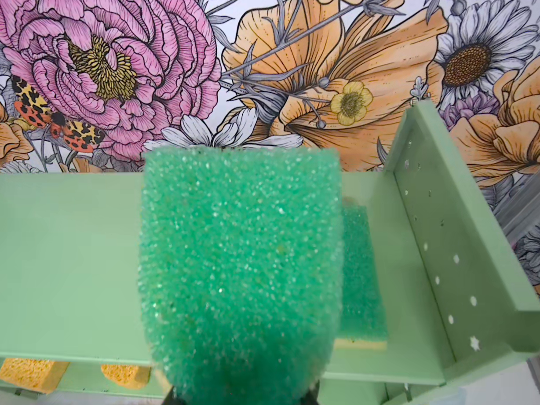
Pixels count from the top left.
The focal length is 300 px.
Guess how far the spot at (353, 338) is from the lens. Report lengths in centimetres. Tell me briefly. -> From the viewpoint of this photo, the spot at (353, 338) is 20.8 centimetres away.
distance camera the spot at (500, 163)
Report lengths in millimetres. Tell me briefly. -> From where the picture was taken, the spot at (500, 163) is about 549 millimetres away.
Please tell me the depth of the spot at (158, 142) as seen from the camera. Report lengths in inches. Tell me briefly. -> The z-distance from the camera to the spot at (158, 142) is 21.2 inches.
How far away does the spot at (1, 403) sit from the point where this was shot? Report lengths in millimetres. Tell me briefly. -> The range from the camera to the spot at (1, 403) is 406 millimetres.
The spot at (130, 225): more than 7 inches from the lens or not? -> yes
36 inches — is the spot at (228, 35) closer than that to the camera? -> yes
